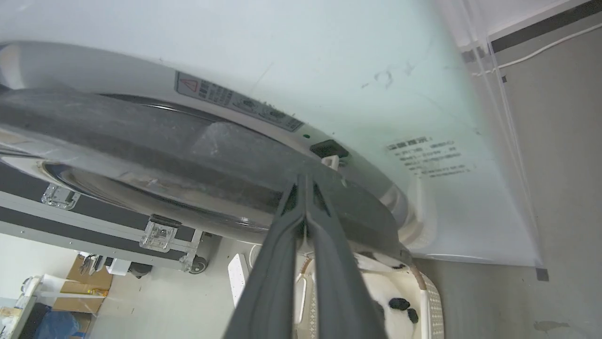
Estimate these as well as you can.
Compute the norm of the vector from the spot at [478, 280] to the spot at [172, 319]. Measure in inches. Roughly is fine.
58 inches
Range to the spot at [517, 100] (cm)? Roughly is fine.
51 centimeters
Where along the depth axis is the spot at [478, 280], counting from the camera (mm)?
439 millimeters
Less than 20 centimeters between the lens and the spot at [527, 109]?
no
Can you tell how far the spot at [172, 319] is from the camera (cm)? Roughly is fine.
125 centimeters
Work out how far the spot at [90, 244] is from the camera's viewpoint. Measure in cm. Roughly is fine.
75 centimeters
